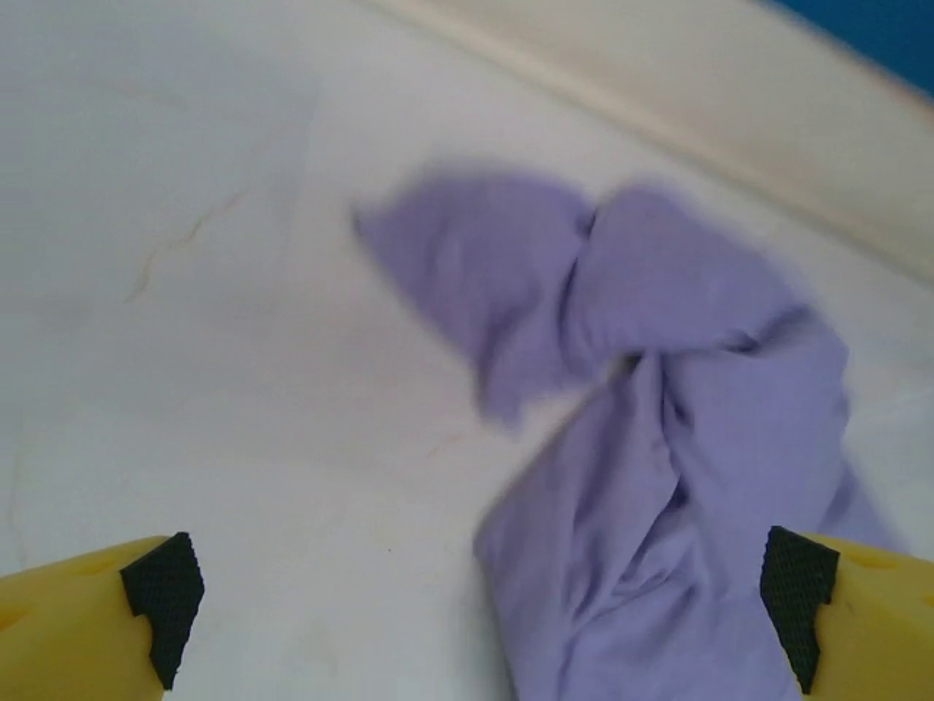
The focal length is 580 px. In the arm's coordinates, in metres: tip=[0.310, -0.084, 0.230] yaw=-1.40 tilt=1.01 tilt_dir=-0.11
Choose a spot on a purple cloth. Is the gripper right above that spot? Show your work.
Purple cloth: at (620, 551)
Spot straight below the gripper: (291, 628)
Gap right in the picture ≈ 0.185 m
Gap up in the picture ≈ 0.045 m
Picture right, in the arm's axes = (cos(yaw), sin(yaw)) = (cos(-1.40), sin(-1.40)) = (0.170, -0.985)
Picture up, in the arm's axes = (-sin(yaw), cos(yaw)) = (0.985, 0.170)
Move = gap right × picture right + gap up × picture up = 0.185 × (0.170, -0.985) + 0.045 × (0.985, 0.170) = (0.076, -0.175) m
New position = tip + move = (0.310, -0.084) + (0.076, -0.175) = (0.386, -0.259) m
Length of the move = √(0.076² + (-0.175)²) = 0.191 m
Lined up (within 0.02 m)? 0.191 ≥ 0.02, so no
